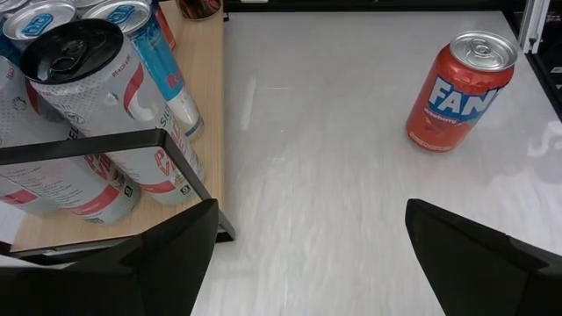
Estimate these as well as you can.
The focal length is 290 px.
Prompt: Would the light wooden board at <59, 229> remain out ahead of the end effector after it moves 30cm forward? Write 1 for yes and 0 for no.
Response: 0

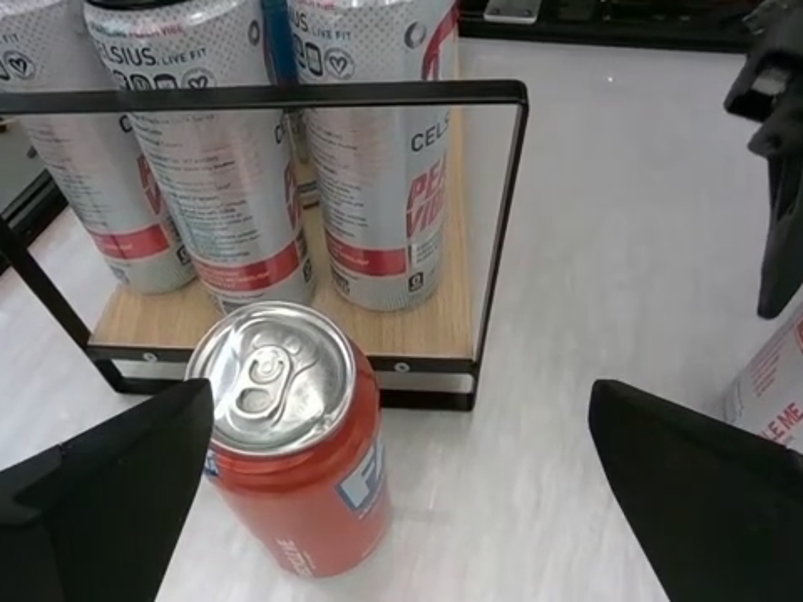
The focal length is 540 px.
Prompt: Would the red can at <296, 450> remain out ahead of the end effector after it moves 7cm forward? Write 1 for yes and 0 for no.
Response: 0

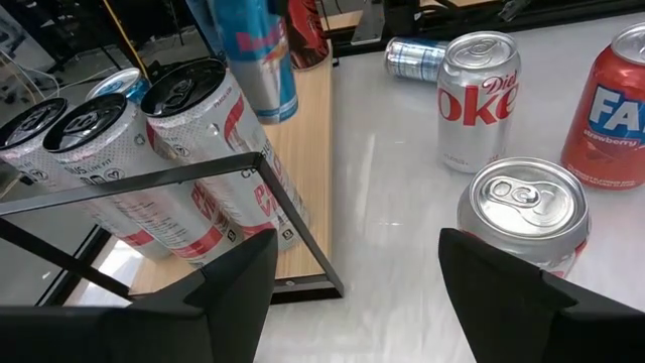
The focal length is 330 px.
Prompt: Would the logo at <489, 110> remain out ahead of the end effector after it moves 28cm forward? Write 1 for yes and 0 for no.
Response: 0

